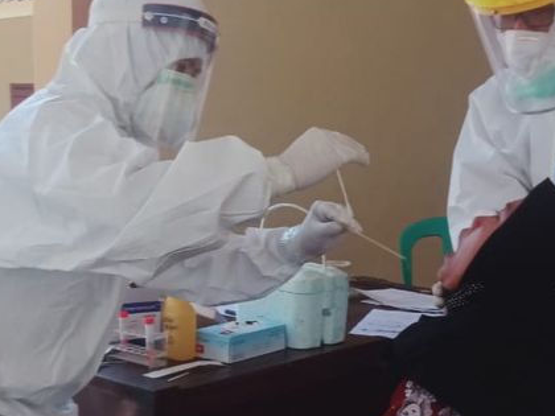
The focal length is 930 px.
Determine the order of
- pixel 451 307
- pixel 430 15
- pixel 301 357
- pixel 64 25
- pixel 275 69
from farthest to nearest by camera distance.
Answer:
pixel 430 15, pixel 275 69, pixel 64 25, pixel 301 357, pixel 451 307

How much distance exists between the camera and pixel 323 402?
2127mm

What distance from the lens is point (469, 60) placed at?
12.7ft

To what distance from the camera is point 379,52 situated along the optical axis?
3.51 m

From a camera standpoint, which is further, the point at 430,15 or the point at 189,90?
the point at 430,15

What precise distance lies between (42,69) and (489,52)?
1533mm

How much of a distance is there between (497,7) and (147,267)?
70 cm

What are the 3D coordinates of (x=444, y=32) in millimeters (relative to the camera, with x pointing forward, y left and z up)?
(3755, -668, 701)

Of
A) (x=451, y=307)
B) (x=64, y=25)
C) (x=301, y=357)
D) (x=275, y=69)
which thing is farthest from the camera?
(x=275, y=69)

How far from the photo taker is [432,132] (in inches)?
148

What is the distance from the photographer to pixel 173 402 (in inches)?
68.7

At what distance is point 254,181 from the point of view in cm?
134

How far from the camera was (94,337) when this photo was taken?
1.48 m

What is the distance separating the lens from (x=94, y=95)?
1.48 metres

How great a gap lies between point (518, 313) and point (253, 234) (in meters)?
0.58

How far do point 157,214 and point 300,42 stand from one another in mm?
2043

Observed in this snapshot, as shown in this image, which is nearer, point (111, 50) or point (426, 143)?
point (111, 50)

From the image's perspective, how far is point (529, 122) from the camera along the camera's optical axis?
174 cm

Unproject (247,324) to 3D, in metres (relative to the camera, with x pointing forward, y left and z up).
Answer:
(2.08, 0.07, -0.26)

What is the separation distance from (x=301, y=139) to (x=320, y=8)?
1.91m

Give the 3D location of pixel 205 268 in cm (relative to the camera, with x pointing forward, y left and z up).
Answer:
(169, 13, -11)

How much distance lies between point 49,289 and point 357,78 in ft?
7.22

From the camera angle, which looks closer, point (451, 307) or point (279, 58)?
point (451, 307)
